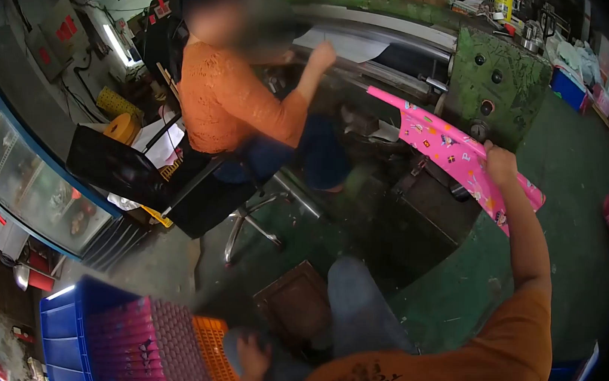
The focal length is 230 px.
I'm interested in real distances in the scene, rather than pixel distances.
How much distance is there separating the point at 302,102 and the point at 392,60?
580 millimetres

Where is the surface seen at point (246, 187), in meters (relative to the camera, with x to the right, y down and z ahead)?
(-0.219, -0.012, 0.852)

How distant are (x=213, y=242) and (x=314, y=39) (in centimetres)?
125.0

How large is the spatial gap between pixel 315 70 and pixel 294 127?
18.7 centimetres

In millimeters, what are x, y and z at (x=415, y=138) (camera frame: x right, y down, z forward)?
(329, -148, 608)

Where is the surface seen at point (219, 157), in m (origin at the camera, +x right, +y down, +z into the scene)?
(-0.288, -0.111, 0.732)

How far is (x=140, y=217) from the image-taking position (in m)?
1.313

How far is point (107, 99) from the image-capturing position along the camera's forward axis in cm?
181.2

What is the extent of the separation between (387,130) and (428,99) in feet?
2.577

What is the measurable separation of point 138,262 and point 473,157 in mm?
1981

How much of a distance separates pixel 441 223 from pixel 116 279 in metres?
1.982

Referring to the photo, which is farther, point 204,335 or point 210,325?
point 210,325

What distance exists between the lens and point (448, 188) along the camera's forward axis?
576mm

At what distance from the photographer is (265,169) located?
83.9 cm

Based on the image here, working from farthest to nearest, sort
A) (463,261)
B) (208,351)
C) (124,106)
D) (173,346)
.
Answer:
(124,106) → (463,261) → (208,351) → (173,346)

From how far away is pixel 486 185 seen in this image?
1.436 feet

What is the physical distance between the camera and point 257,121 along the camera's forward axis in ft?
1.852

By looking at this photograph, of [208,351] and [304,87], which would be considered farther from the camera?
[208,351]

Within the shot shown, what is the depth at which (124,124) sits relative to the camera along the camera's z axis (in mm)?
1482

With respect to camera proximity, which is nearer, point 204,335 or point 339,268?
point 339,268

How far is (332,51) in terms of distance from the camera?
61.8cm

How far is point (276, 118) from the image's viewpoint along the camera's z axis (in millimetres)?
566

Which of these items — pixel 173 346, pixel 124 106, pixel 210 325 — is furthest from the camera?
pixel 124 106
